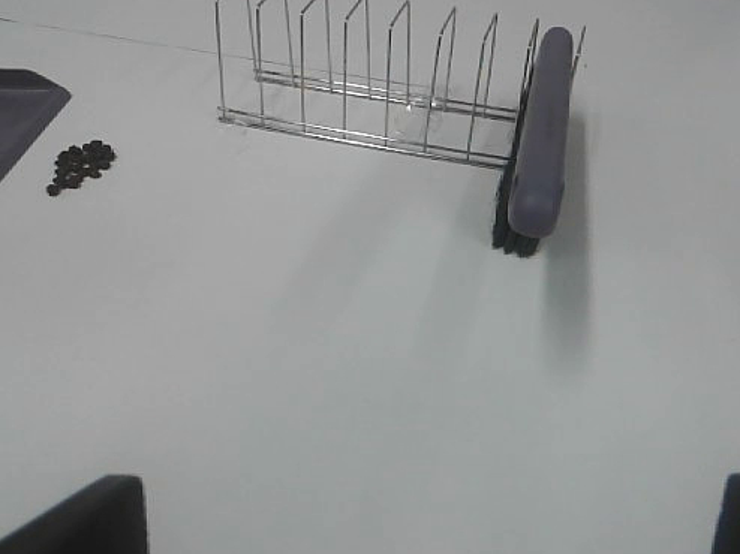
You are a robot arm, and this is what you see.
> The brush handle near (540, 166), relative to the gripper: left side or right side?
right
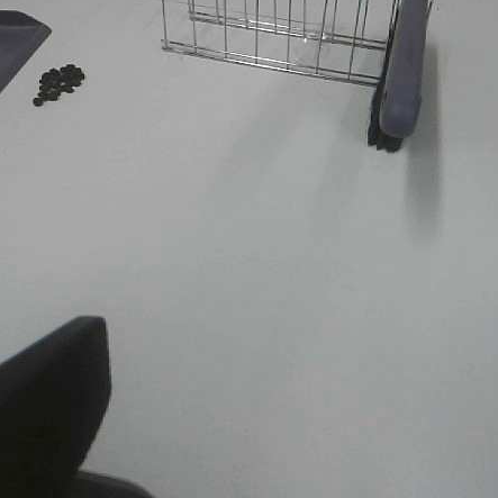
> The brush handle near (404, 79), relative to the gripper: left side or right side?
right
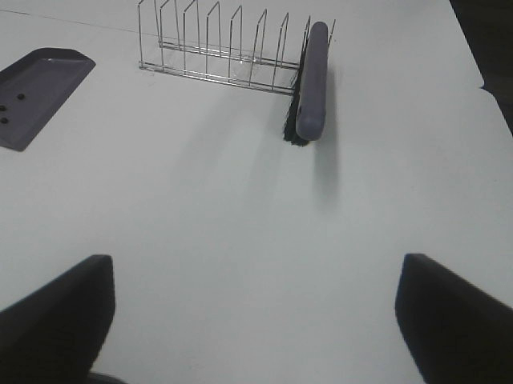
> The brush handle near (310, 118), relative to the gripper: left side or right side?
right
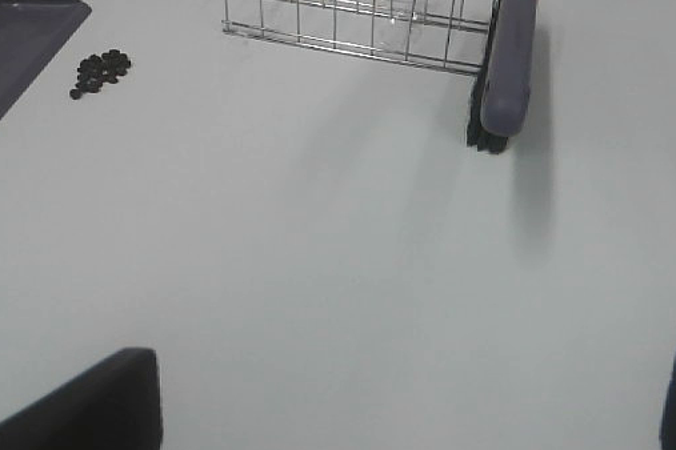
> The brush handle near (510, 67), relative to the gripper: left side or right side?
right
